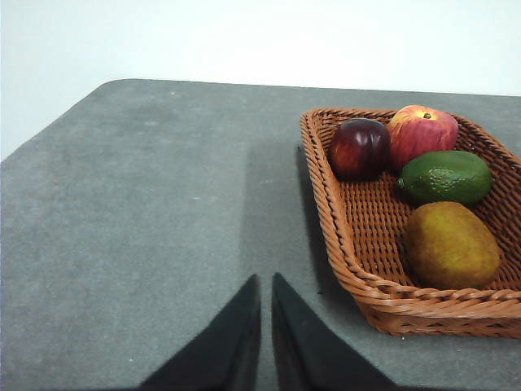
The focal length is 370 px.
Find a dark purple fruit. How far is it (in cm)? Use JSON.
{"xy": [361, 142], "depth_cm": 36.5}
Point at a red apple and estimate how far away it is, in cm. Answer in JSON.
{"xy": [420, 129], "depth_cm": 36.6}
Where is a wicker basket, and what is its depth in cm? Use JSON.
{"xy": [364, 215], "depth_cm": 34.4}
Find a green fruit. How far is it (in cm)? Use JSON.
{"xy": [438, 175], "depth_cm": 32.8}
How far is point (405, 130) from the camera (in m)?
0.374
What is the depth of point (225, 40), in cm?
66.0
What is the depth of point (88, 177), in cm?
39.7
